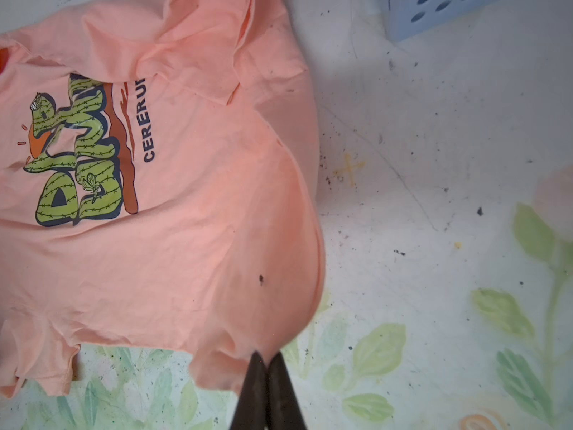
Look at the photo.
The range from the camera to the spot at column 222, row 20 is 9.1in.
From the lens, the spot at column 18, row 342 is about 11.4in away.
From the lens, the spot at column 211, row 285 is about 9.1in away.
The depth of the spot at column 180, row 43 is 9.6in.
